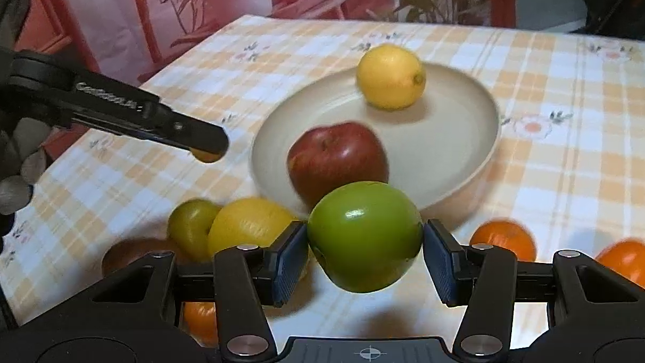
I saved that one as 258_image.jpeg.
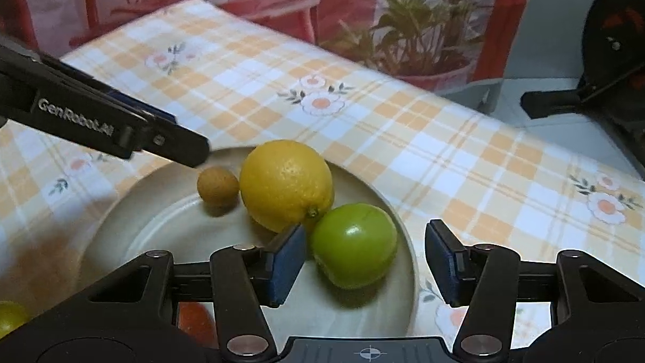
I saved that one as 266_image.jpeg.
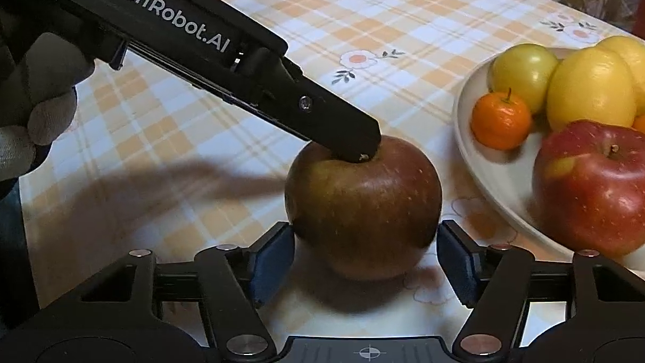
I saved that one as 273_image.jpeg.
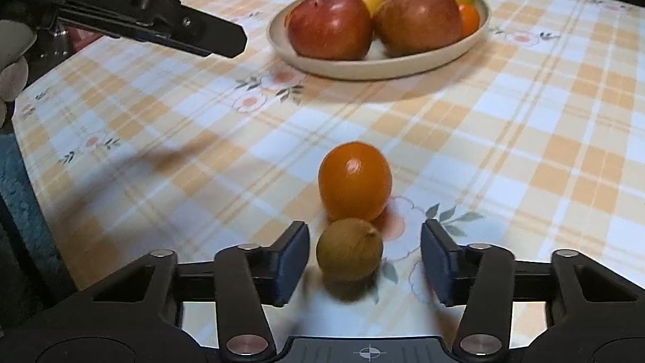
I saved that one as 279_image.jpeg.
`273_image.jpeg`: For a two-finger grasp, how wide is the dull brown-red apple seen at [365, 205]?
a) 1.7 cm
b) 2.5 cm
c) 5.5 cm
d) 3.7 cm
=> c) 5.5 cm
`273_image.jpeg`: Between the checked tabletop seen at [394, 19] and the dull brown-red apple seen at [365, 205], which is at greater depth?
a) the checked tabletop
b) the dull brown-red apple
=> a) the checked tabletop
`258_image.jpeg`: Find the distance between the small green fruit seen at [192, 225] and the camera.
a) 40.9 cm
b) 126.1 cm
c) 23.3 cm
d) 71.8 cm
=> c) 23.3 cm
